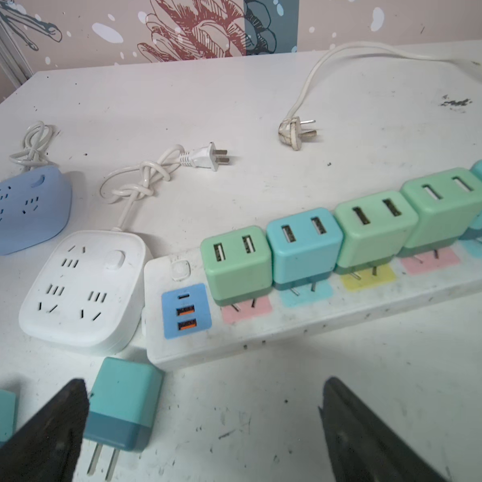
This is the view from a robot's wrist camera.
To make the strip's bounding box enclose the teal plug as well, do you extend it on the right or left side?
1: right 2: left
2
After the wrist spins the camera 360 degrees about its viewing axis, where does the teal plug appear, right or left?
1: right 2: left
2
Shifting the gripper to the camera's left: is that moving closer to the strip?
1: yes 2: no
2
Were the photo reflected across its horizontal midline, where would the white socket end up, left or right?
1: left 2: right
1
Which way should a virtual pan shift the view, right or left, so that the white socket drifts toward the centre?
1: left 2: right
1
